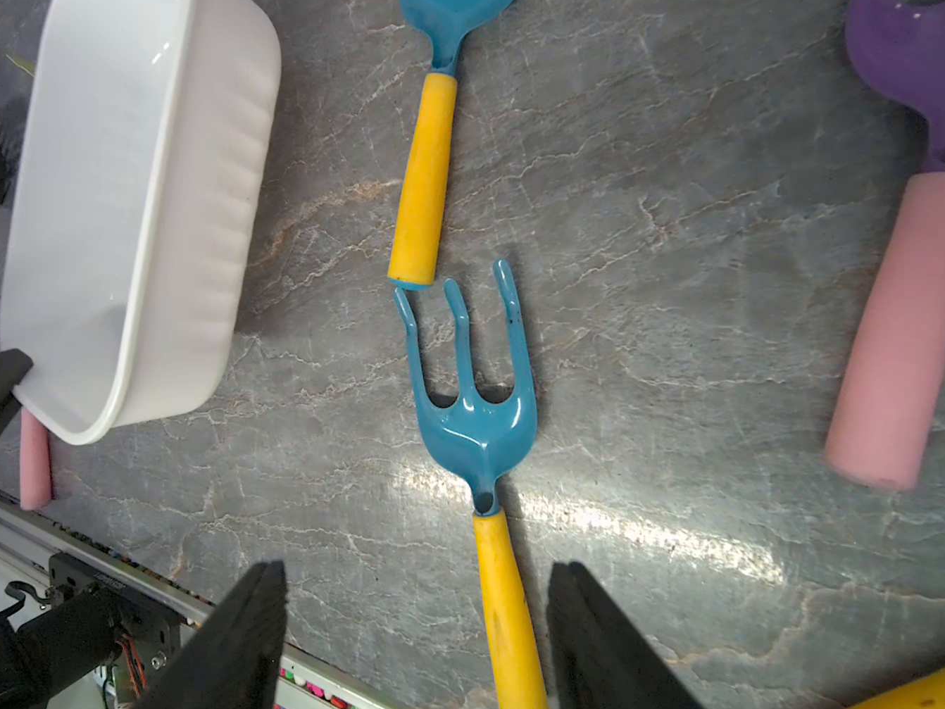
[request] Determine the axial distance between the fingertips and the pink handle at pixel column 894, row 372. Use cm.
[reply] 7.7
[request] You're looking through the wrist camera. How would you move to aim straight at the pink handle at pixel column 894, row 372 (cm)? Count right and up as positive.
[reply] 16.5, 0.1
[request] tcp to the purple fork at pixel column 931, row 55 along the approach axis, how far
Use cm.
[reply] 12.2
[request] State the up/down offset of the purple fork at pixel column 931, row 55 from the gripper's pointing line in the gripper's own frame. Use cm. Count up as positive.
[reply] 9.2
[request] so is the purple fork at pixel column 931, row 55 left of the tool tip or what
Write 1 for yes and 0 for no.
[reply] 0
